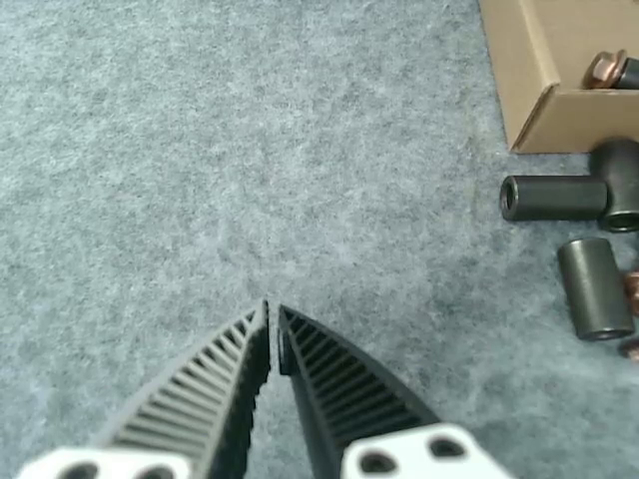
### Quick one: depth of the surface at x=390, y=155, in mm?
It's roughly 201 mm from the lens.

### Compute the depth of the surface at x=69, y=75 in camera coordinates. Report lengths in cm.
About 24.5 cm from the camera.

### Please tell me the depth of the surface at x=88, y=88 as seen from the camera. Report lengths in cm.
Roughly 23.9 cm.

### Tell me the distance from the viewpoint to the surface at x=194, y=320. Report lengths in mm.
It's roughly 177 mm from the lens.

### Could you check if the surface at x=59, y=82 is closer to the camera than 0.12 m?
Nope

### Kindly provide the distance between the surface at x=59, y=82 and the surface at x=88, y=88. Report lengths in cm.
About 1.9 cm apart.

